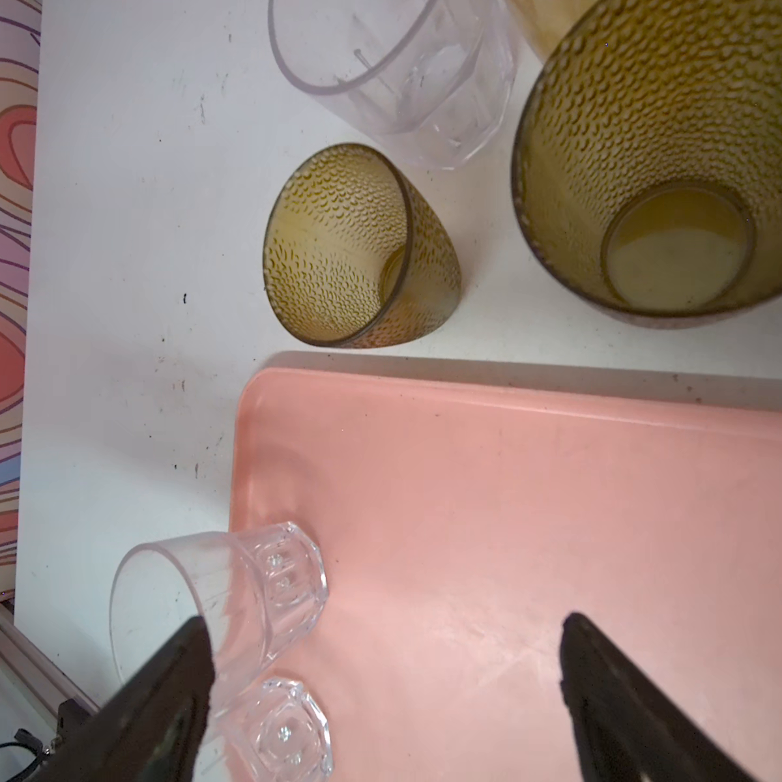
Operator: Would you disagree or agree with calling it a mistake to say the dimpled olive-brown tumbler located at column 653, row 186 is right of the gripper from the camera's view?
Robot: disagree
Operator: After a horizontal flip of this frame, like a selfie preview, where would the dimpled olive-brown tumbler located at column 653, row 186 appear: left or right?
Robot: left
